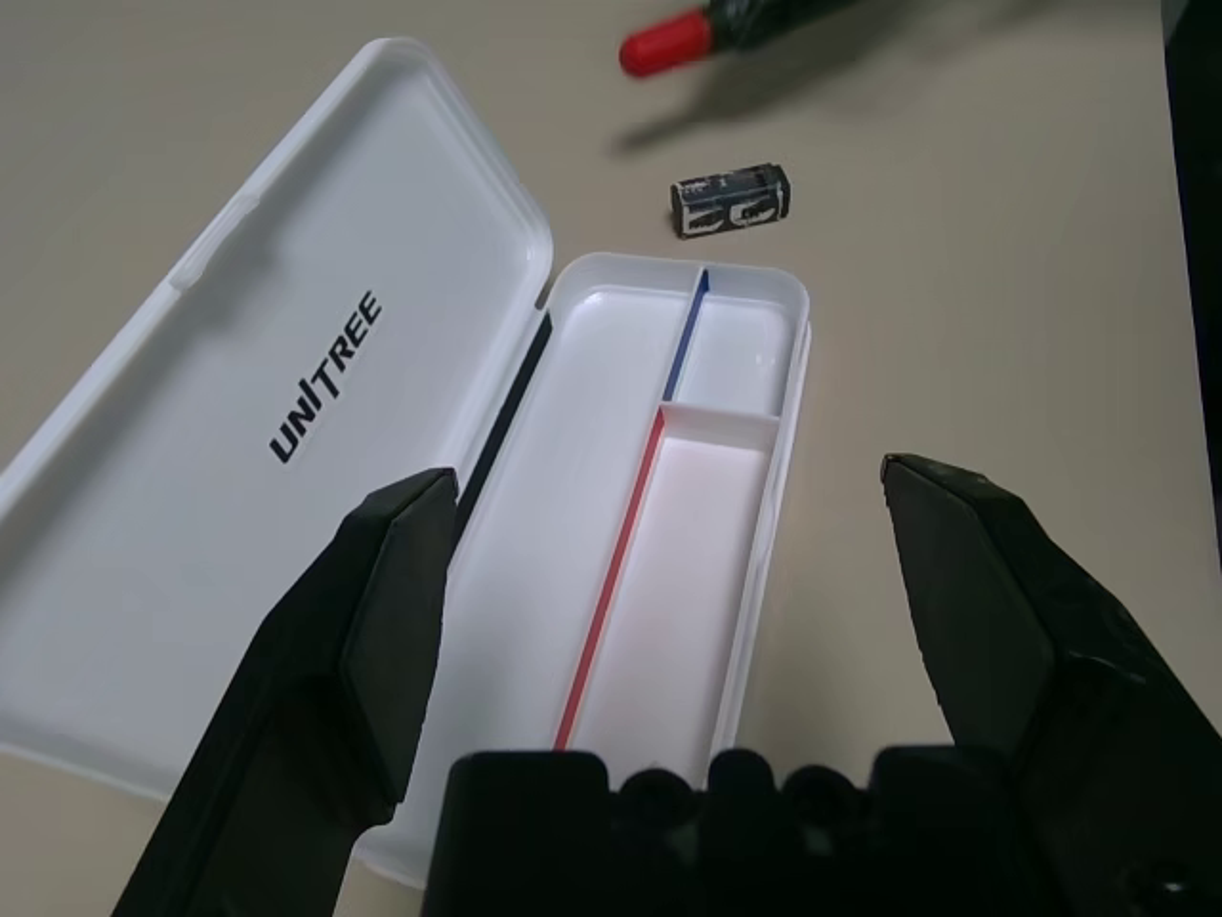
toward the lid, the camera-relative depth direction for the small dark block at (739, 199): closer
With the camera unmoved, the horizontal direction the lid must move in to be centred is right.
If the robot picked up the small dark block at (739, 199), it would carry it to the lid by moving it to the left in the frame.
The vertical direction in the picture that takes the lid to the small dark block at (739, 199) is up.
